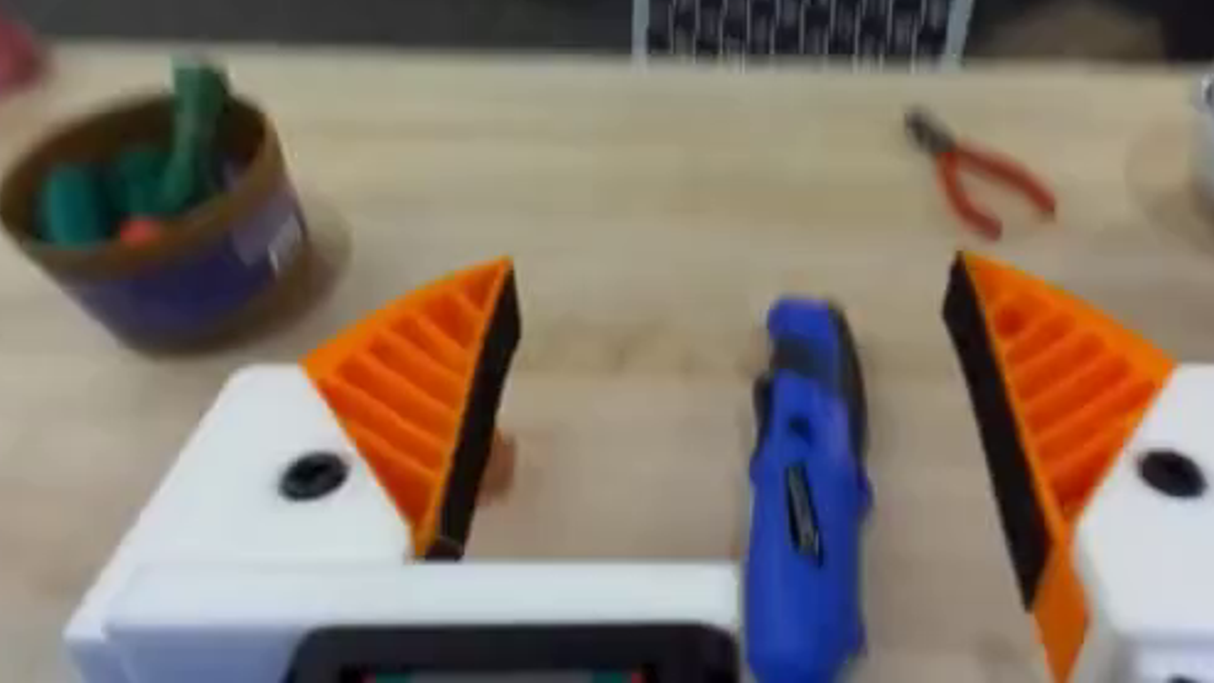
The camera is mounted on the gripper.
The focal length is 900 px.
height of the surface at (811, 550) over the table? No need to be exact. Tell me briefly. Its height is 0.04 m.
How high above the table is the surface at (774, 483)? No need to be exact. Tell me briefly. Its height is 0.04 m.
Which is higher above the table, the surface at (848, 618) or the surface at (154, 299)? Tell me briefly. It's the surface at (154, 299).
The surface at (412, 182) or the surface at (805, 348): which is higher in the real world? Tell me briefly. The surface at (805, 348) is higher.
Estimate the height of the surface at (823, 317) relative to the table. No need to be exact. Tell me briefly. Its height is 0.03 m.
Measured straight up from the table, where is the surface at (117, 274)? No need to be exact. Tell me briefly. Its height is 0.08 m.
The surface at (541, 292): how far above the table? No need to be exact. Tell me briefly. It's 0.00 m up.
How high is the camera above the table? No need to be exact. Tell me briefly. The camera is at 0.40 m.
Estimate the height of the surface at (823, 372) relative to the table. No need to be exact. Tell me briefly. It's 0.04 m up.
